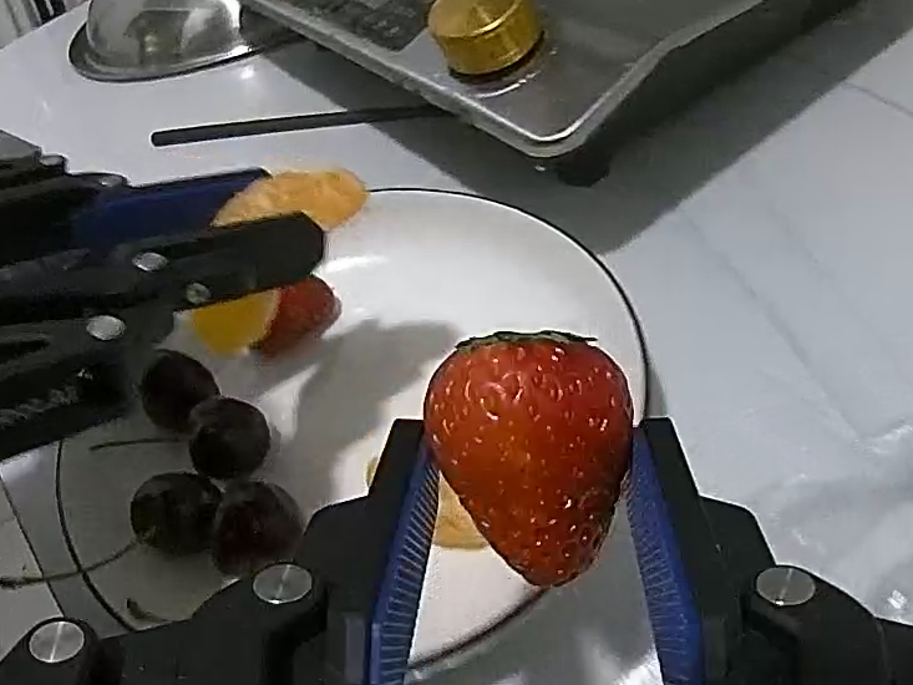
Q1. Work out how far the white plate at pixel (432,269) is from the camera's viewpoint.
A1. ~27.5 cm.

Q2. From this photo, how wide is the red strawberry at pixel (523,415)?
A2. ~2.9 cm.

Q3. If I'm looking through this camera, how far away is the dark cherry at pixel (177,381)?
A3. ~22.3 cm.

